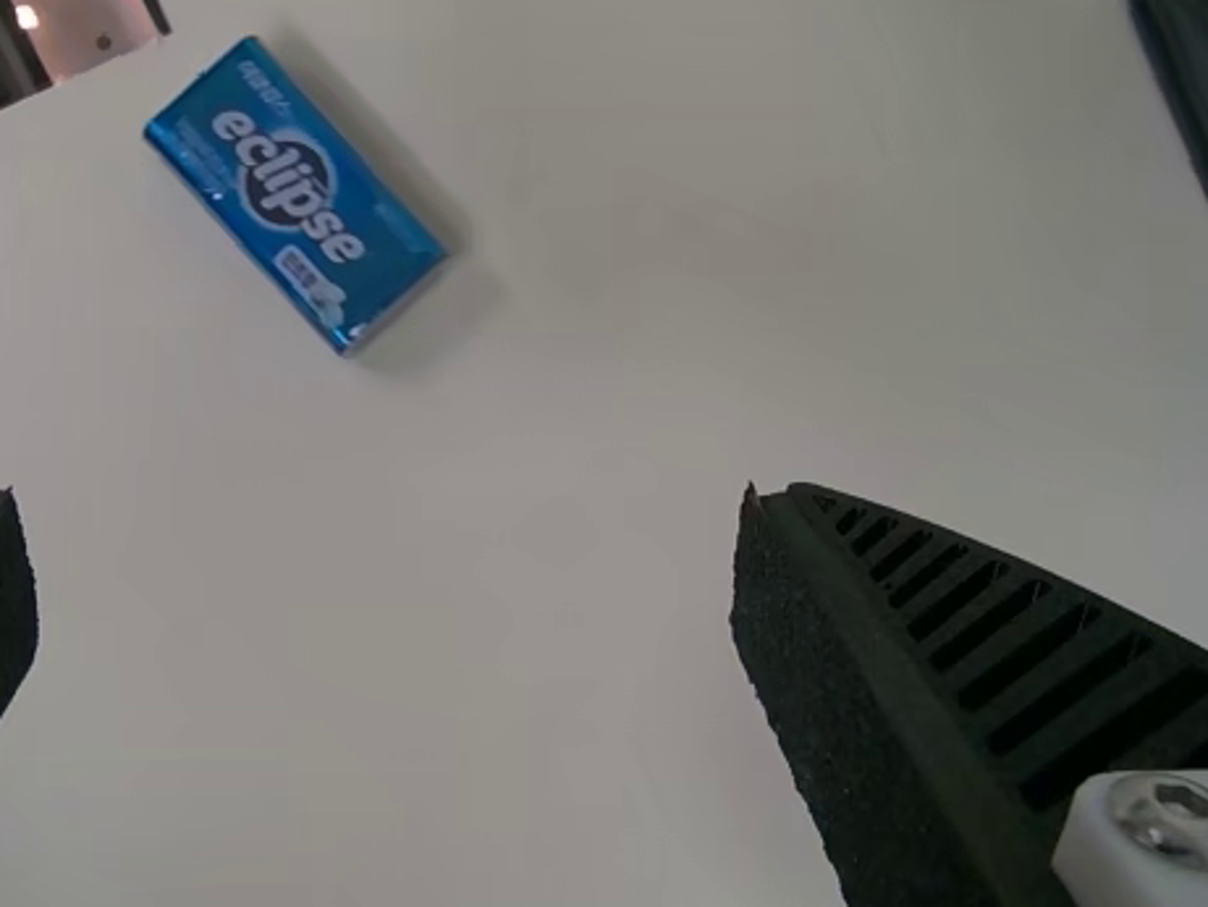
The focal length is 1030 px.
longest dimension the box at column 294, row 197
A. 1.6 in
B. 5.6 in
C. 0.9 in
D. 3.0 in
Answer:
D
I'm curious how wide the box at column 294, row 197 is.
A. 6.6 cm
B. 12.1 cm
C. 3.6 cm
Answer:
C
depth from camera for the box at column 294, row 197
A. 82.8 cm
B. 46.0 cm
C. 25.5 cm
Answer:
C
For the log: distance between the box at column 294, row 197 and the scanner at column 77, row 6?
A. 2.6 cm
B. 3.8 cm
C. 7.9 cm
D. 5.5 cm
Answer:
C
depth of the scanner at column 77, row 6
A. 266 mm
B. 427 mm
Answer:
A
